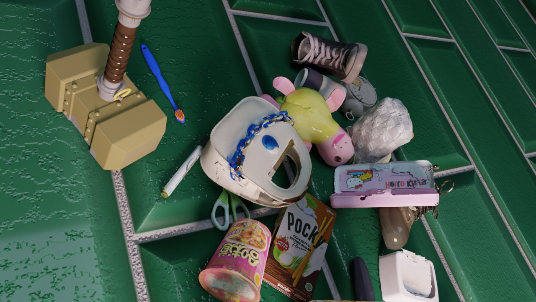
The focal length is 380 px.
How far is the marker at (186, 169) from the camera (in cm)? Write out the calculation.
Opposite edges: (208, 138), (162, 197)
True size across the line of sight ≈ 13.1 cm
Size in pixels = sqrt((208 - 162)^2 + (197 - 138)^2) = 75 px
Depth = focal length * true size / size in pixels = 380 * 13.1 / 75 = 66.4 cm
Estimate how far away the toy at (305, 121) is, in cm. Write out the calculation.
Opposite edges: (274, 78), (349, 160)
True size across the line of sight ≈ 23.6 cm
Size in pixels = sqrt((349 - 274)^2 + (160 - 78)^2) = 111 px
Depth = focal length * true size / size in pixels = 380 * 23.6 / 111 = 80.8 cm
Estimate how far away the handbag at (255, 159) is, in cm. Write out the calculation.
Opposite edges: (211, 131), (311, 181)
True size across the line of sight ≈ 20.0 cm
Size in pixels = sqrt((311 - 211)^2 + (181 - 131)^2) = 112 px
Depth = focal length * true size / size in pixels = 380 * 20.0 / 112 = 67.9 cm
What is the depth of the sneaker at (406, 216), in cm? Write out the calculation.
Opposite edges: (379, 218), (454, 185)
True size across the line of sight ≈ 17.4 cm
Size in pixels = sqrt((454 - 379)^2 + (218 - 185)^2) = 82 px
Depth = focal length * true size / size in pixels = 380 * 17.4 / 82 = 80.6 cm
